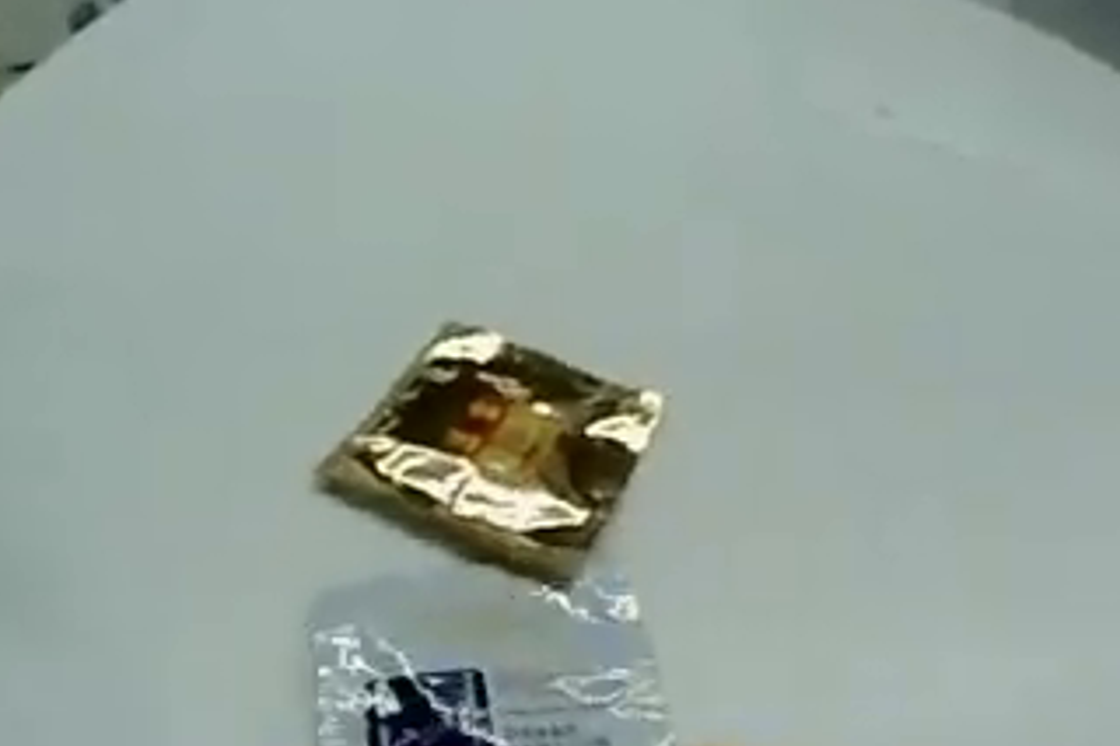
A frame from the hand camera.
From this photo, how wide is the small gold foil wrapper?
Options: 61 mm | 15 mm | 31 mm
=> 61 mm
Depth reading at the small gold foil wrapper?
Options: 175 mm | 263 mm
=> 175 mm
